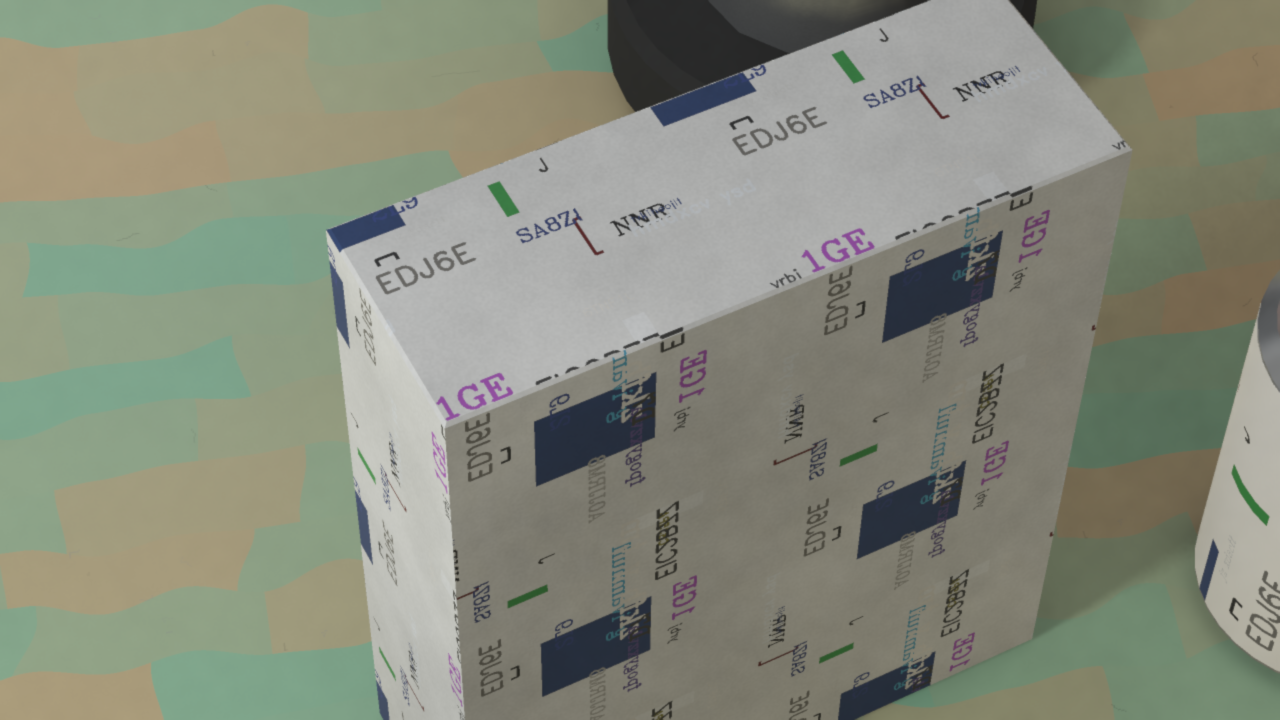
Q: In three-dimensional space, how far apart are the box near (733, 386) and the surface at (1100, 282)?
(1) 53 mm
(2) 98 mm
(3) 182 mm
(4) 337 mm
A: (2)
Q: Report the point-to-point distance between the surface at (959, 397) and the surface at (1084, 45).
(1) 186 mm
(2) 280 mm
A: (2)
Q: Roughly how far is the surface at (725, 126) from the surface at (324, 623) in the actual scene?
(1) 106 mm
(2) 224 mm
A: (2)
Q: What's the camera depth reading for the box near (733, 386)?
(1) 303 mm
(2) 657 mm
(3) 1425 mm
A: (2)
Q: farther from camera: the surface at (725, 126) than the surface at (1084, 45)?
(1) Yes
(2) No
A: (2)
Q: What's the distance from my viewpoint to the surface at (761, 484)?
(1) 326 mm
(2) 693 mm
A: (2)
